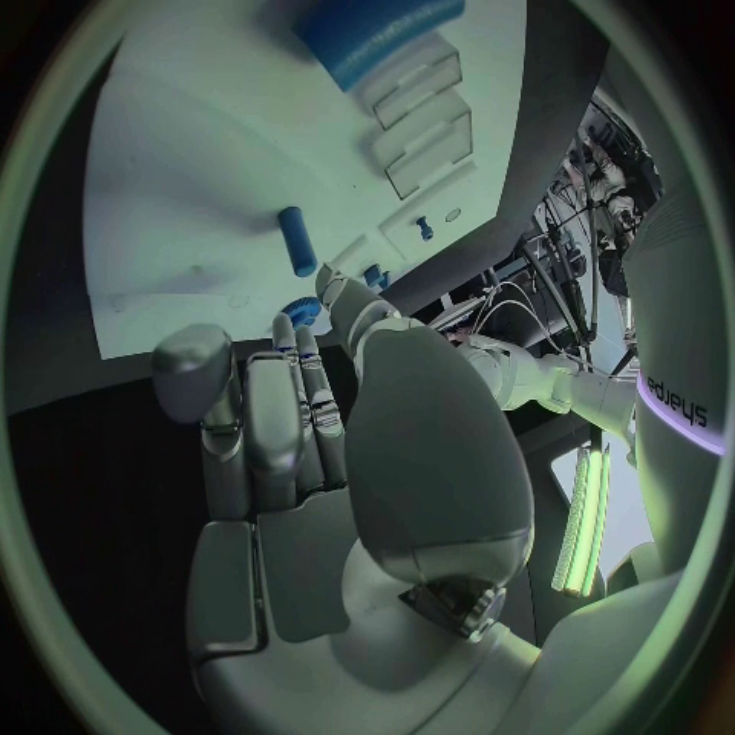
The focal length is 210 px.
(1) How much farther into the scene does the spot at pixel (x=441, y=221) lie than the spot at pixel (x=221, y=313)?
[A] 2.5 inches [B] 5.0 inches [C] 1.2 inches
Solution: C
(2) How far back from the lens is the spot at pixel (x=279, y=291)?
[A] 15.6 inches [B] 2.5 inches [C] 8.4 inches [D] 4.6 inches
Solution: C
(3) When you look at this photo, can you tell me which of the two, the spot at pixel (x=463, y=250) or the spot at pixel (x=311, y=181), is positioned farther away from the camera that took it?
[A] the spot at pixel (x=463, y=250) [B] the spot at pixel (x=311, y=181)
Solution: A
